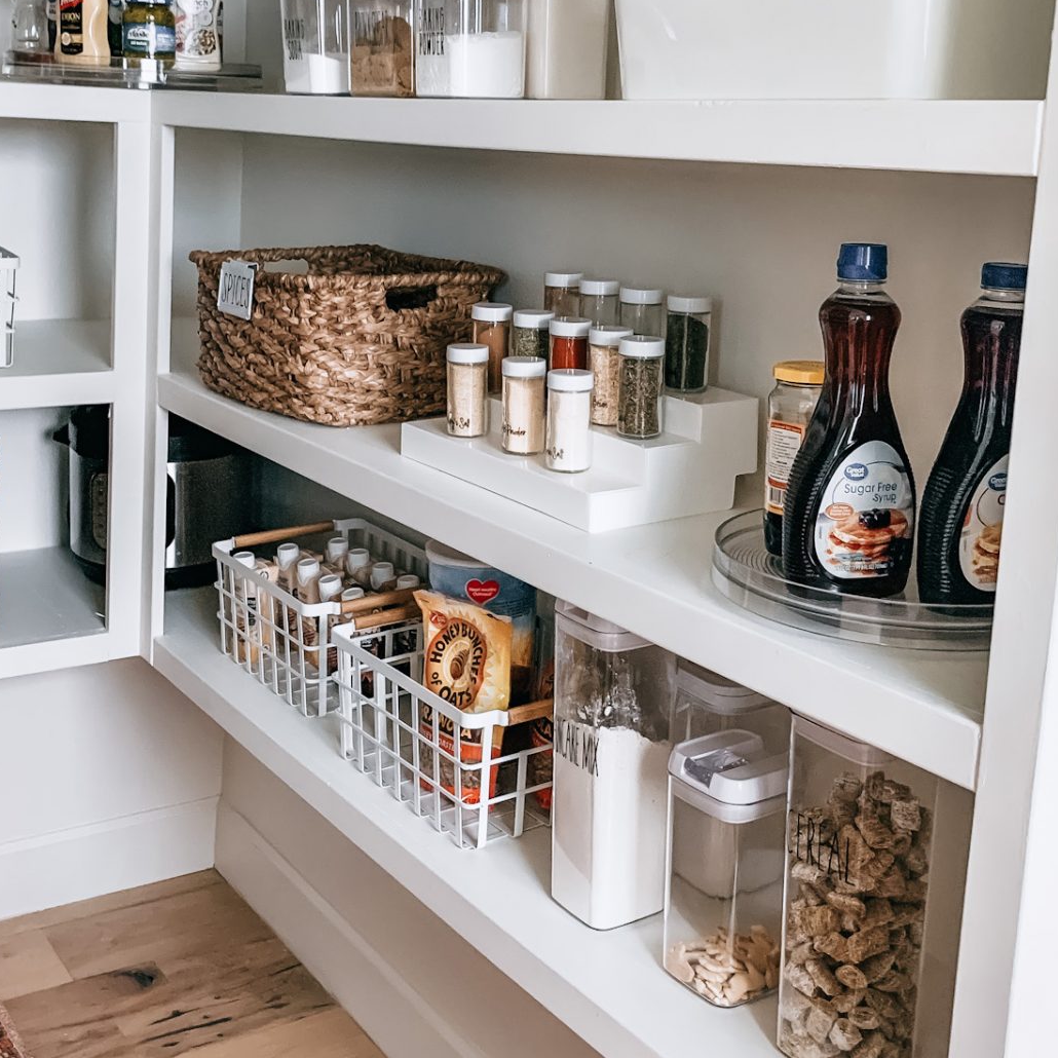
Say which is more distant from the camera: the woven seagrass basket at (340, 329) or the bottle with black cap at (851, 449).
woven seagrass basket

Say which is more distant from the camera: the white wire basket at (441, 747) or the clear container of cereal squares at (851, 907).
white wire basket

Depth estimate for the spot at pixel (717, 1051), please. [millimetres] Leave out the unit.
1614

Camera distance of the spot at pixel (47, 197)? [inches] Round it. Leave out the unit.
109

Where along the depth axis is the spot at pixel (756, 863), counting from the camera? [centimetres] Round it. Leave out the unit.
169

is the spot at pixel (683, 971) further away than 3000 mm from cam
No

